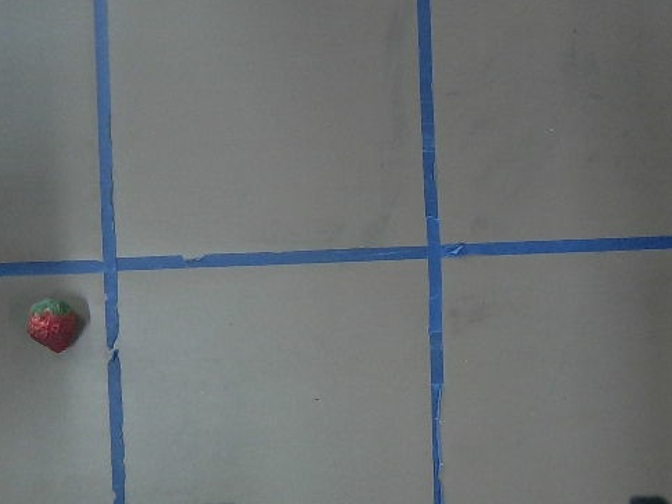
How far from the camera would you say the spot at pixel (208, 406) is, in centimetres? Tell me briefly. Maybe 48.9 cm.
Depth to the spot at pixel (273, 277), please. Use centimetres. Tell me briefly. Looks like 48.9 cm.
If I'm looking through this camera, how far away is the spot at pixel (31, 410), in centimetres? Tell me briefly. Depth: 49.3 cm.
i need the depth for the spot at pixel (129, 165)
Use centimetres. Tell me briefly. Roughly 49.4 cm.
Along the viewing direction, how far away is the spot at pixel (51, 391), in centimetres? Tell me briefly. I'd say 49.3 cm.
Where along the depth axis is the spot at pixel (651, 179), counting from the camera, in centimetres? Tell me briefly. 47.9 cm.
